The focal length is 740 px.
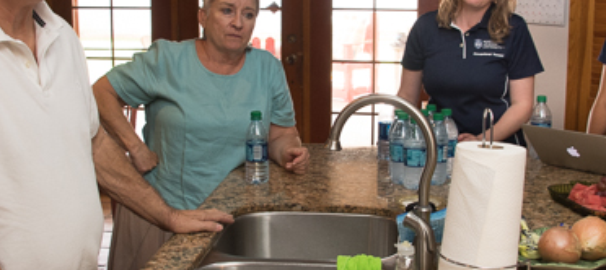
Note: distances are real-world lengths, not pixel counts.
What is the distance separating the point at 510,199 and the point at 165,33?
13.8 feet

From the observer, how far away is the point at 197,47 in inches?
94.1

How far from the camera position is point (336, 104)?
4982 mm

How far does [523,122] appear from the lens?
2.57 m

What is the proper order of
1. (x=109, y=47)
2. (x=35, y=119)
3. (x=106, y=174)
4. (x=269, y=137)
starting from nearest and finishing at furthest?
(x=35, y=119), (x=106, y=174), (x=269, y=137), (x=109, y=47)

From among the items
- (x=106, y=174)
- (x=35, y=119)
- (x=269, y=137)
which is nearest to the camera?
(x=35, y=119)

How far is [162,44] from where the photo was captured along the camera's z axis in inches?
94.5

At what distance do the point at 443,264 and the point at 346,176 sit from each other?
103cm

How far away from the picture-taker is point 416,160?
2.01m

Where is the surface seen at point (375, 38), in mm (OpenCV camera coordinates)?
(478, -638, 4863)

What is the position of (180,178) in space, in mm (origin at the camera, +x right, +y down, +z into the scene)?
(-376, 132, 2340)

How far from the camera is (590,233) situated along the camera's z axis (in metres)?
1.42

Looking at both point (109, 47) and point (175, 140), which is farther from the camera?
point (109, 47)

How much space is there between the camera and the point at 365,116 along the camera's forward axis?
5.04 m

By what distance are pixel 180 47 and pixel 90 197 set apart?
92 cm

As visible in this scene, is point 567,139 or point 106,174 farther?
point 567,139

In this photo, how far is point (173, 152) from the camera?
2.33 metres

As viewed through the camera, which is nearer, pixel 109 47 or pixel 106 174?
pixel 106 174

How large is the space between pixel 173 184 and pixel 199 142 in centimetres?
16

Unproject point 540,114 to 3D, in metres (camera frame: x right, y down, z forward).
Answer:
(0.91, -0.08, 2.81)

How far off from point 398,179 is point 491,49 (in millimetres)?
687

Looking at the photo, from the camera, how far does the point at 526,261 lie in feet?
4.70

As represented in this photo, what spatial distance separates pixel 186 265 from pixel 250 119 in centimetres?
84
